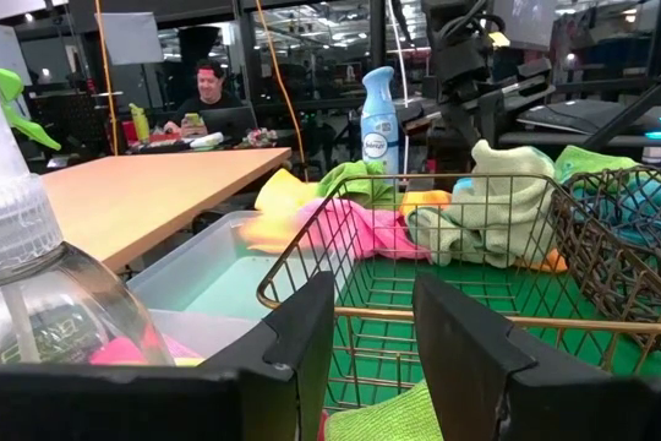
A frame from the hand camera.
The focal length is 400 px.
- How far would the fingers have to move in a straight line to touch the lime green towel near column 399, row 420 in millimetres?
- 127 mm
- how much to nudge the hand left or right for the teal towel near column 500, row 206
[millimetres]
- 188 mm to the right
- If the gripper moves 200 mm in the direction it points, is it still short of the teal towel near column 500, row 206, or not? (Y/N)
- Y
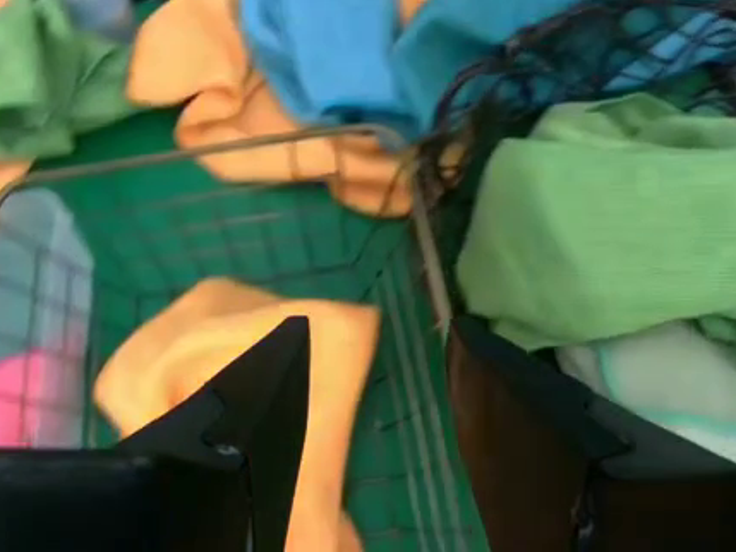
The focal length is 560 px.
- How far would the fingers have to move in a straight line to touch the lime green towel near column 42, row 72 in millimetres?
- 358 mm
- how much to nudge the hand left or right for the orange towel near column 191, row 340
[millimetres]
- 74 mm to the left
- If the gripper moves 100 mm in the direction it points, is it still short of the orange towel near column 191, row 340, or not? (Y/N)
- Y
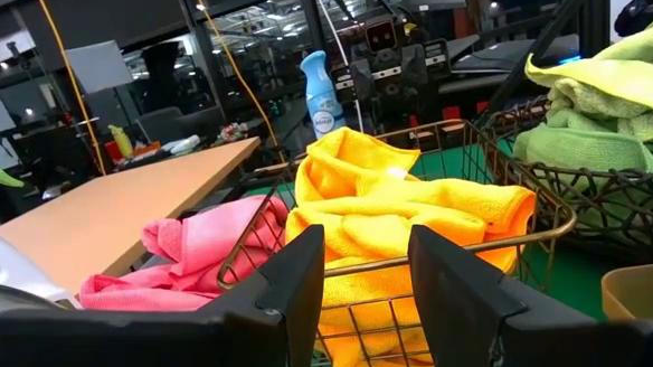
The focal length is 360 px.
- How far would the fingers have to move in a straight line to touch the green towel near column 608, row 129 in millimetres?
- 299 mm
- how much to nudge the hand left or right for the pink towel near column 177, row 285
[millimetres]
- 161 mm to the left
- If the gripper moves 100 mm in the direction it points, is it still short of the pink towel near column 177, row 285, or not? (Y/N)
- Y
